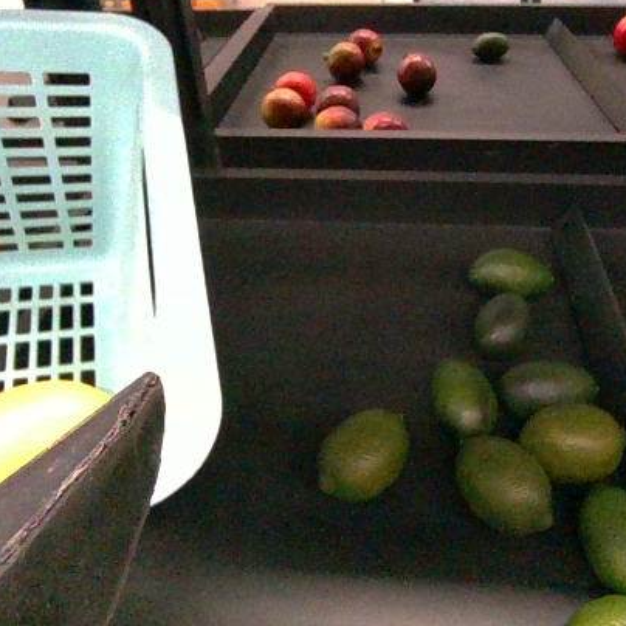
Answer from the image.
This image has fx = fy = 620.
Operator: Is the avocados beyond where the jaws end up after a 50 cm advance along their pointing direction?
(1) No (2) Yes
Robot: 1
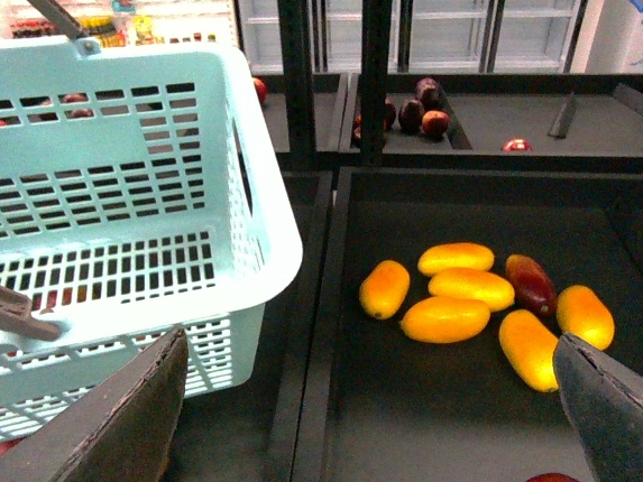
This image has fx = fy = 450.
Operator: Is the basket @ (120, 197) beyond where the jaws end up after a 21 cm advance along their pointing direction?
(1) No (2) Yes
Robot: 2
